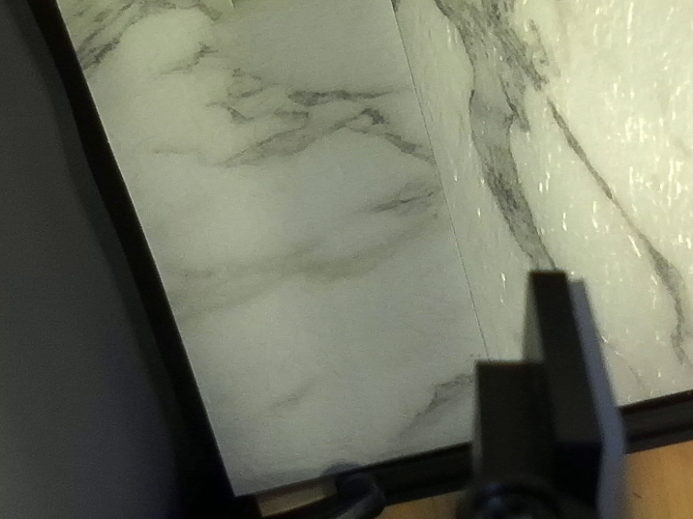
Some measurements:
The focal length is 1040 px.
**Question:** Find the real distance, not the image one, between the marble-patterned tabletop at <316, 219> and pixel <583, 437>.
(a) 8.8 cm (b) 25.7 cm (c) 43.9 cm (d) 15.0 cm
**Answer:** c

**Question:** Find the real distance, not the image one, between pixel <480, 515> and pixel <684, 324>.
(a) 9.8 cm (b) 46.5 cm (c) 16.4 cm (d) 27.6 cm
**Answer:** b

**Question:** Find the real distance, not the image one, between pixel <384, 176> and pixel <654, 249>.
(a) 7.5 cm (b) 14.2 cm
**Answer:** b

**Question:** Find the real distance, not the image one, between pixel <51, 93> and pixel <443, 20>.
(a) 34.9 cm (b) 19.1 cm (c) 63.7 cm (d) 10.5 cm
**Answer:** b

